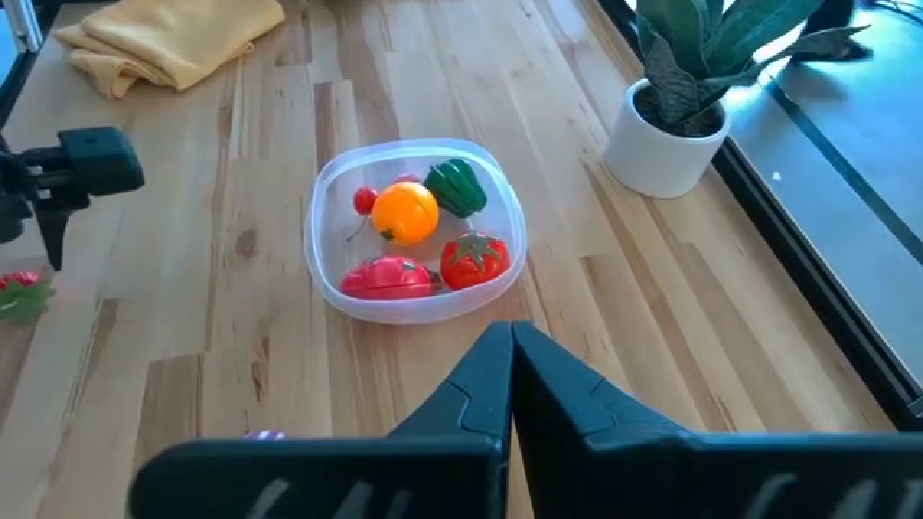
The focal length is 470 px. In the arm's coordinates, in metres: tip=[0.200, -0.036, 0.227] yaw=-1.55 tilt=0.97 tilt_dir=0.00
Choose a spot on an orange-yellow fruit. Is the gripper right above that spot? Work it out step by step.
Orange-yellow fruit: at (407, 212)
Going straight down, the gripper lands at: (469, 502)
Gap right in the image ≈ -0.054 m
Gap up in the image ≈ 0.215 m
Image right, in the arm's axes = (cos(yaw), sin(yaw)) = (cos(-1.55), sin(-1.55)) = (0.021, -1.000)
Image up, in the arm's axes = (-sin(yaw), cos(yaw)) = (1.000, 0.021)
Move = gap right × image right + gap up × image up = -0.054 × (0.021, -1.000) + 0.215 × (1.000, 0.021) = (0.214, 0.059) m
Goal = tip + move = (0.200, -0.036) + (0.214, 0.059) = (0.414, 0.023) m
Length of the move = √(0.214² + 0.059²) = 0.222 m
Lined up (within 0.02 m)? 0.222 ≥ 0.02, so no
